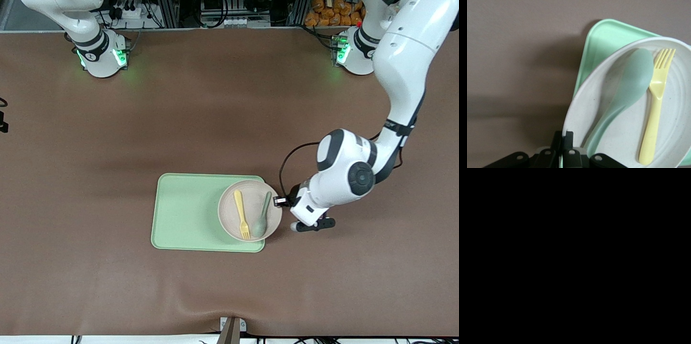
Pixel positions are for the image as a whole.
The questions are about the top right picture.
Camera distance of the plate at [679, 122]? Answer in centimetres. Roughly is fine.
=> 22 cm.
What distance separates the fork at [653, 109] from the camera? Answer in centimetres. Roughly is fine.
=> 20 cm.
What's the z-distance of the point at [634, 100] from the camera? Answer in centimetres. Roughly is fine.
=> 17 cm.
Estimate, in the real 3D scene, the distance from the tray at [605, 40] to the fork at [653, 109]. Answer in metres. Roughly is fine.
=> 0.12 m.
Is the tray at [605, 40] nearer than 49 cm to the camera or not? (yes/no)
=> Yes.
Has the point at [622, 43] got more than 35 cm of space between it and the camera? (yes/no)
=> No.
